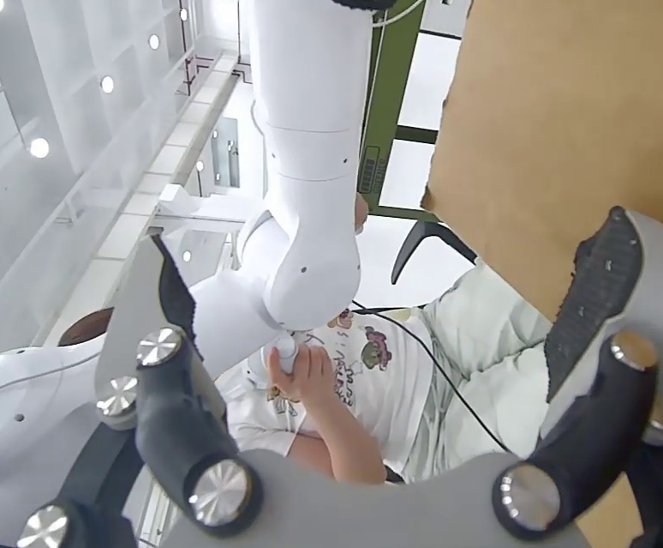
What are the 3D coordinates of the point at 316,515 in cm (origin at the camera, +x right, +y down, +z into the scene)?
(-0.2, 3.3, 6.1)

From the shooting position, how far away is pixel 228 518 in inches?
2.38

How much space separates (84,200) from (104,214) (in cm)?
31.6

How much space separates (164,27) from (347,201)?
7.17 m

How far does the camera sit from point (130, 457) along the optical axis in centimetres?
8.7

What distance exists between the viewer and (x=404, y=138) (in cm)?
99.2

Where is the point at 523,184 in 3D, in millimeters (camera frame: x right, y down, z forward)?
(63, -29, 125)

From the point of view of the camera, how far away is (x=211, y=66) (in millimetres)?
6510

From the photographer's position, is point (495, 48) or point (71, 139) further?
point (71, 139)

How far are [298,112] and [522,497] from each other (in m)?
0.27

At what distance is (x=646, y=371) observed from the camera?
6.4 centimetres

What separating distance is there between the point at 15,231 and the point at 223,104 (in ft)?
10.44

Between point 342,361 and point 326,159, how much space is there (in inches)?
21.24

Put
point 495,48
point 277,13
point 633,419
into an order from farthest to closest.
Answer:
1. point 277,13
2. point 495,48
3. point 633,419

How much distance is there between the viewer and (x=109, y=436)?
87 mm

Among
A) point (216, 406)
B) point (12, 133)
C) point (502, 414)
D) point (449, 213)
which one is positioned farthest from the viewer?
point (12, 133)

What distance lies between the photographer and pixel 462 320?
0.74m

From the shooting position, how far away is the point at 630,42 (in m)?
0.08

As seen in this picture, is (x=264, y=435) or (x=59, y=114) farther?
(x=59, y=114)

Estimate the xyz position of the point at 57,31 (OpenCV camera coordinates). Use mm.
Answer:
(-3056, -2658, 4469)

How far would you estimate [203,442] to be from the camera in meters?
0.07

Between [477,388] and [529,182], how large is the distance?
0.63m
